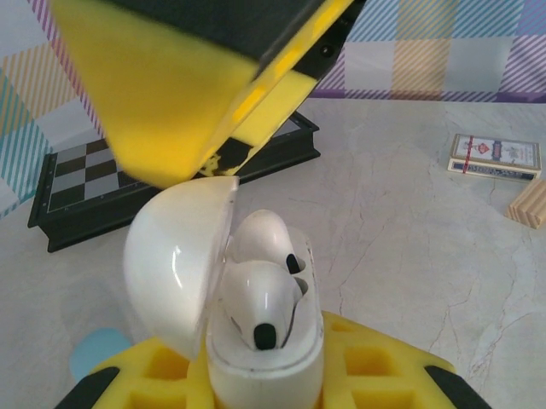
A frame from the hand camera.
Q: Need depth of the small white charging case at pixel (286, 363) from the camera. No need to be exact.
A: Maybe 5 cm.
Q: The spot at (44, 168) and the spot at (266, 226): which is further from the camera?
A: My answer is the spot at (44, 168).
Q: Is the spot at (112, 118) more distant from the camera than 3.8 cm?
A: yep
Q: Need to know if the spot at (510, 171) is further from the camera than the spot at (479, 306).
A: yep
